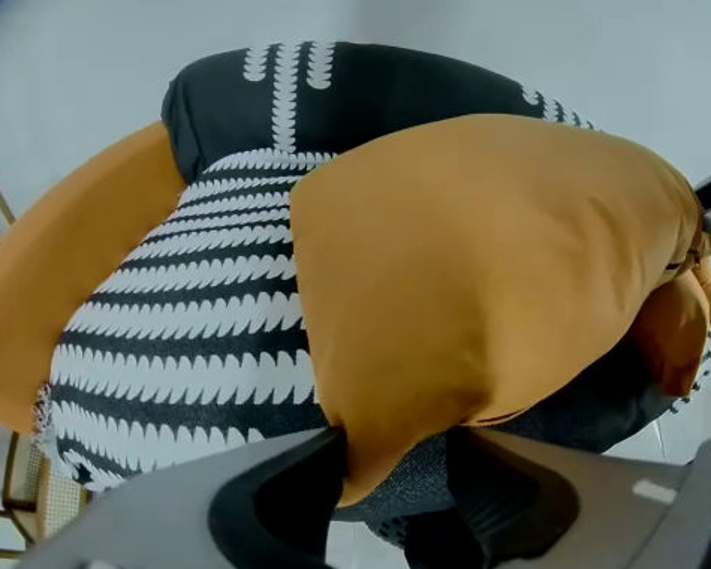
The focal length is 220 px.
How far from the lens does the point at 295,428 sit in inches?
5.92

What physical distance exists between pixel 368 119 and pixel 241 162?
0.269 m

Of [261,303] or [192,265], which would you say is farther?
[192,265]

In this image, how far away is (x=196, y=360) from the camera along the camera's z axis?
0.188 meters

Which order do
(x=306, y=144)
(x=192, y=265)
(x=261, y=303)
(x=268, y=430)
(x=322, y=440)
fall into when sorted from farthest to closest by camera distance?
(x=306, y=144)
(x=192, y=265)
(x=261, y=303)
(x=268, y=430)
(x=322, y=440)

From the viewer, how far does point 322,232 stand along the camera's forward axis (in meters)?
0.183

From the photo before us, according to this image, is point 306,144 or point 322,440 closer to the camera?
point 322,440

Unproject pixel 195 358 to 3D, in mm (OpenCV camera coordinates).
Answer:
(-153, 63, 189)

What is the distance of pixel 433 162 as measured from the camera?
0.162m

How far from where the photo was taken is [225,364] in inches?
7.32

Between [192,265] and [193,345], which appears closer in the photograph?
[193,345]

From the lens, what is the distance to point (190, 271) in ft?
0.875

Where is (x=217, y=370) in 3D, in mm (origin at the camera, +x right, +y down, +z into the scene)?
(-125, 72, 182)

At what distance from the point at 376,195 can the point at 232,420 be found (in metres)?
0.212

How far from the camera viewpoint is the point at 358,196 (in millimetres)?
181

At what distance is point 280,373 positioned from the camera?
180 millimetres

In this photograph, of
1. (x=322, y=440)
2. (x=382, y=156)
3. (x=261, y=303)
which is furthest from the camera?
(x=261, y=303)

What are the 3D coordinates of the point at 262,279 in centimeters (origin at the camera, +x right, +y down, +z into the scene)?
(-10.3, -0.7, 25.0)

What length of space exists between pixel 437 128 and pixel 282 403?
273 mm

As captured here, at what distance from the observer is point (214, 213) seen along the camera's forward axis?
384 millimetres

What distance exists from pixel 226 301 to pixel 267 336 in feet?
0.229

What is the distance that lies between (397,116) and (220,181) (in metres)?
0.381

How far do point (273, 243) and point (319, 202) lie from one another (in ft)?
0.394
